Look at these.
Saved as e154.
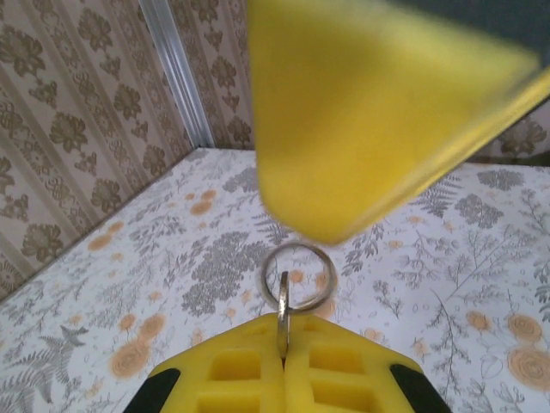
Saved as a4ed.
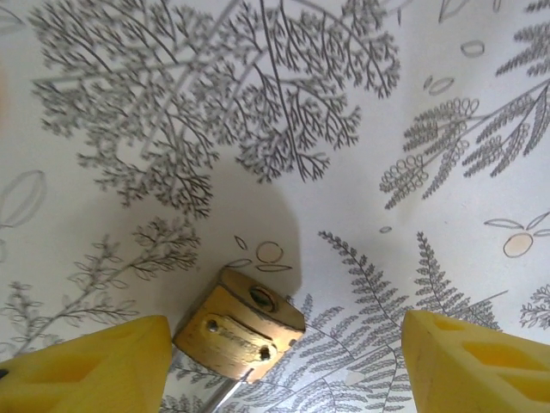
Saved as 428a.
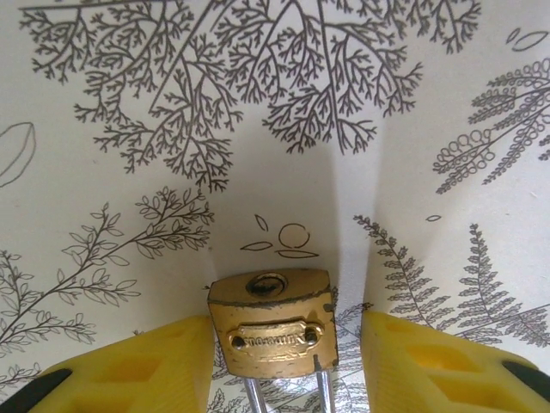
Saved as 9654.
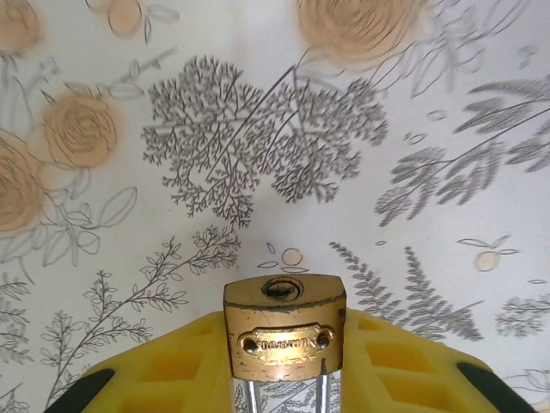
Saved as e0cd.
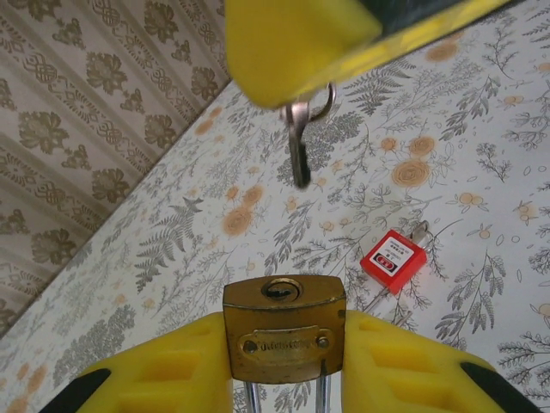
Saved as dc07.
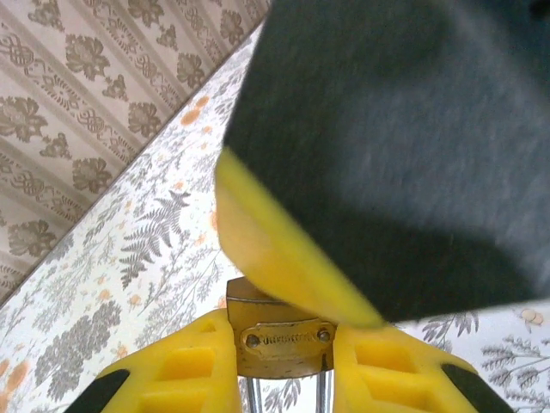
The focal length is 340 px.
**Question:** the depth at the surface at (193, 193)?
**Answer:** 19.3 inches

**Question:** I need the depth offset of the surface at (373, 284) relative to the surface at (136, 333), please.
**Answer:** -13.5 inches

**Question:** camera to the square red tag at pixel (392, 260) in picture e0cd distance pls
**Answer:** 11.7 inches

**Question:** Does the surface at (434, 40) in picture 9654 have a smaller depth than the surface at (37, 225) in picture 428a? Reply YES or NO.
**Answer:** NO

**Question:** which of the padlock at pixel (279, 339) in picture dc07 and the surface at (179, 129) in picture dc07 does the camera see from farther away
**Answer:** the surface at (179, 129) in picture dc07

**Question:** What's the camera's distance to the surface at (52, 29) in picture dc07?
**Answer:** 19.4 inches

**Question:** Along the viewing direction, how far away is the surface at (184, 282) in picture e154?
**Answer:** 18.0 inches

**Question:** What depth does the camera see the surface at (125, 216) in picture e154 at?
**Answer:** 24.8 inches

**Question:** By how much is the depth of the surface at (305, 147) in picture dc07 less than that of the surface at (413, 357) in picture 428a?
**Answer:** 1.1 inches

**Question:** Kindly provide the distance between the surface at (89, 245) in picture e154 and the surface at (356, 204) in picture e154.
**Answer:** 25.0 inches

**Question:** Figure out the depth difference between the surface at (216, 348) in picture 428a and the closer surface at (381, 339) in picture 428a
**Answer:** 0.9 inches

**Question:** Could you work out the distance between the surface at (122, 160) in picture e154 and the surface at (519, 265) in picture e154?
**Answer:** 27.4 inches

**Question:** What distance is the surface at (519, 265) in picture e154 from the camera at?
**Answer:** 14.8 inches

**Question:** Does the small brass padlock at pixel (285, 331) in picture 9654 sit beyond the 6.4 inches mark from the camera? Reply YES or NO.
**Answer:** NO

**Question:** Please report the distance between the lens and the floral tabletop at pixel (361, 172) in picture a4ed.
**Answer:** 3.5 inches

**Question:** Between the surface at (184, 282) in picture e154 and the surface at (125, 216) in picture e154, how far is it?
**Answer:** 9.8 inches

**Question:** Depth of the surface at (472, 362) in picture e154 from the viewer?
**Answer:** 11.9 inches

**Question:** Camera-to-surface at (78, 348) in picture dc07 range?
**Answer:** 16.2 inches

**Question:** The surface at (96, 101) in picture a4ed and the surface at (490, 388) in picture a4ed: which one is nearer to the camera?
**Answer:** the surface at (490, 388) in picture a4ed

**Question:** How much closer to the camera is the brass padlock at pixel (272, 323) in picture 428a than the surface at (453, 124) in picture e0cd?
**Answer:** 12.0 inches

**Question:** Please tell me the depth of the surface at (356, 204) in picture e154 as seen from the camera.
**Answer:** 1.8 inches

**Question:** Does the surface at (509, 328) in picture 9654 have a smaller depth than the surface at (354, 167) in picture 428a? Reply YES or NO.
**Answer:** NO

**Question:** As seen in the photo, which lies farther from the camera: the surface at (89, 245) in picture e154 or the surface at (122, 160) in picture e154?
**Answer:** the surface at (122, 160) in picture e154

